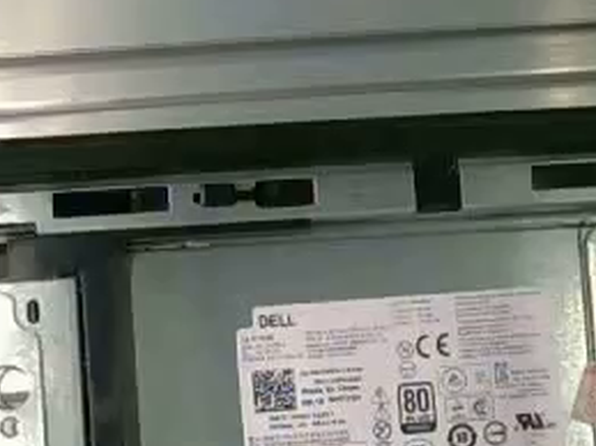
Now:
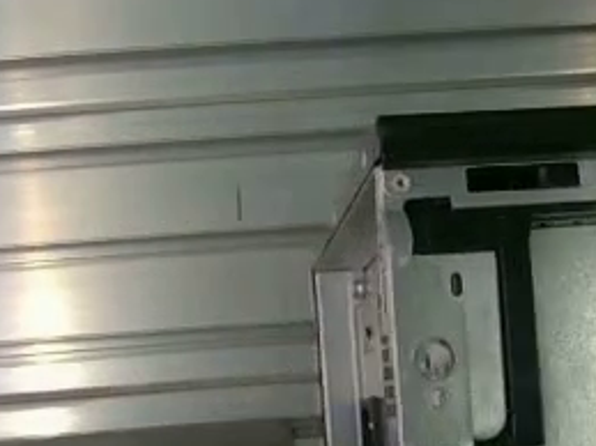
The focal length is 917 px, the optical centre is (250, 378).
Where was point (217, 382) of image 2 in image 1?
out of view
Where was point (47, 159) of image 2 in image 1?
out of view
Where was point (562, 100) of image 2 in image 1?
[339, 111]
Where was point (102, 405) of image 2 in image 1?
out of view
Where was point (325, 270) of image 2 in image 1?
hidden
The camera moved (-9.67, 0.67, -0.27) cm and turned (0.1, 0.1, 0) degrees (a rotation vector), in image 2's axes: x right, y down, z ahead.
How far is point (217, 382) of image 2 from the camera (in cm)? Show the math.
Match in image 1: out of view, so can't triangulate
Estimated depth ≈ 38.1 cm
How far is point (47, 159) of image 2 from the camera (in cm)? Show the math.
Match in image 1: out of view, so can't triangulate
Estimated depth ≈ 38.3 cm
